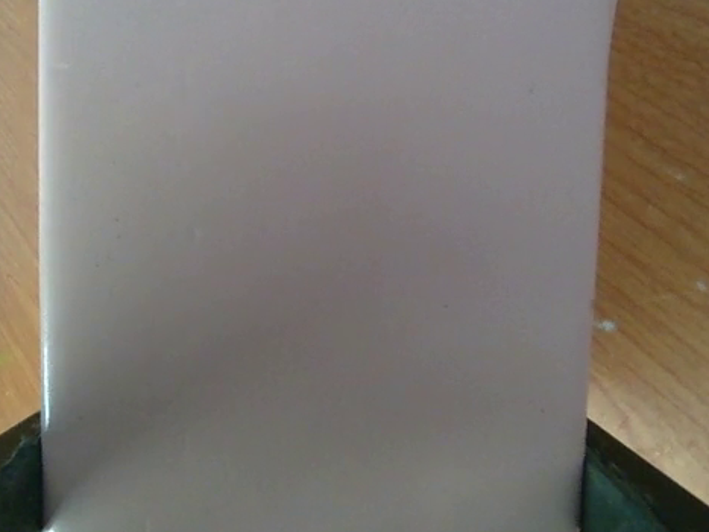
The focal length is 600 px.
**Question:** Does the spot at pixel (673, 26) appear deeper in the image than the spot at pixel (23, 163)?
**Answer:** No.

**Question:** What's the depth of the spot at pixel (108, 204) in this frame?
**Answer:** 7 cm.

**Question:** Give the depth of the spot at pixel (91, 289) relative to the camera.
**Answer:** 7 cm.

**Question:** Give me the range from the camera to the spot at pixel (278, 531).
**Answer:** 7 cm.

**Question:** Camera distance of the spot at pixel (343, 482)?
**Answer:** 7 cm.

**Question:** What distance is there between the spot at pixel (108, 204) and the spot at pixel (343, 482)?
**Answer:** 4 cm.

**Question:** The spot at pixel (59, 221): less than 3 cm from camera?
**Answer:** No.

